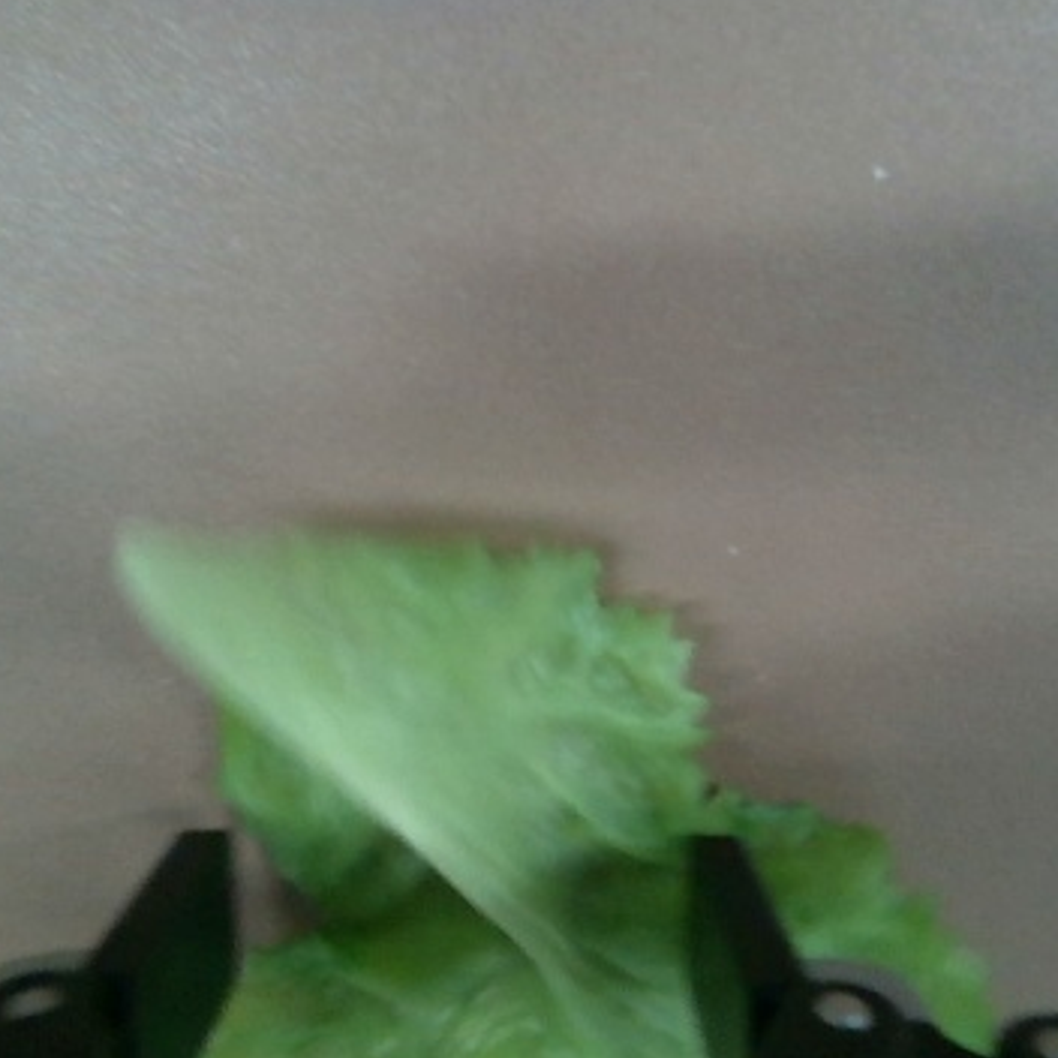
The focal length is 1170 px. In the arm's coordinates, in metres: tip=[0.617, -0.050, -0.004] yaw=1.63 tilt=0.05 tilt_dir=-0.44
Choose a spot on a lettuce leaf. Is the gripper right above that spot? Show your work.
Lettuce leaf: pixel (476, 767)
Where the gripper would land: (466, 891)
Error right in the image ~ 0.004 m
Error up in the image ~ 0.028 m
Image right, in the arm's axes = (cos(yaw), sin(yaw)) = (cos(1.63), sin(1.63)) = (-0.059, 0.998)
Image up, in the arm's axes = (-sin(yaw), cos(yaw)) = (-0.998, -0.059)
Move = error right * image right + error up * image up = 0.004 * (-0.059, 0.998) + 0.028 * (-0.998, -0.059) = (-0.028, 0.002) m
Goal = tip + move = (0.617, -0.050) + (-0.028, 0.002) = (0.589, -0.048) m
Length of the move = sqrt((-0.028)**2 + 0.002**2) = 0.028 m
Lined up (within 0.02 m)? 0.028 >= 0.02, so no
